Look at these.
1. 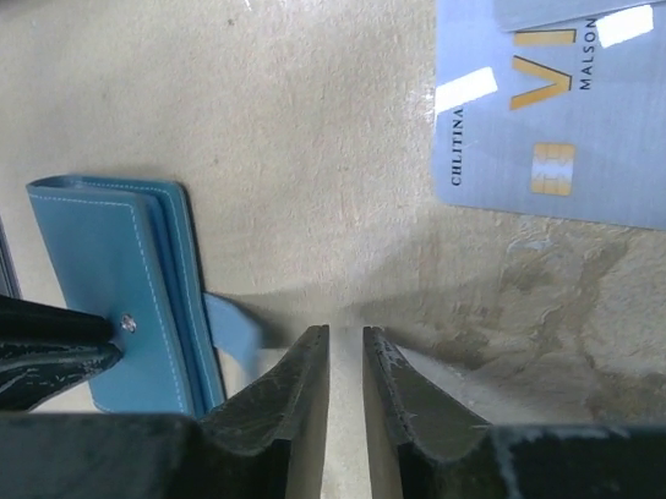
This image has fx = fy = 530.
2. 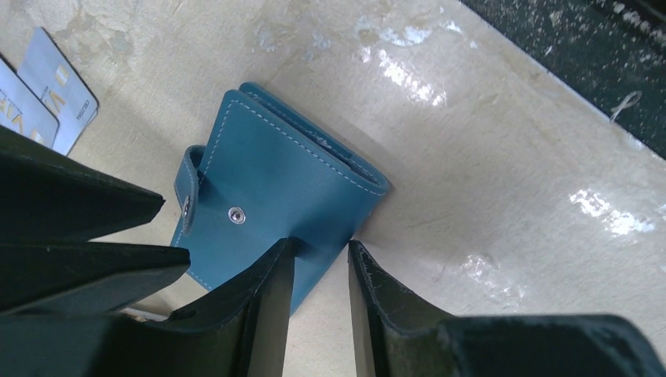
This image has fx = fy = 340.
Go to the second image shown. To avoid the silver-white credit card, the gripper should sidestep right.
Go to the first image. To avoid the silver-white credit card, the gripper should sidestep left.
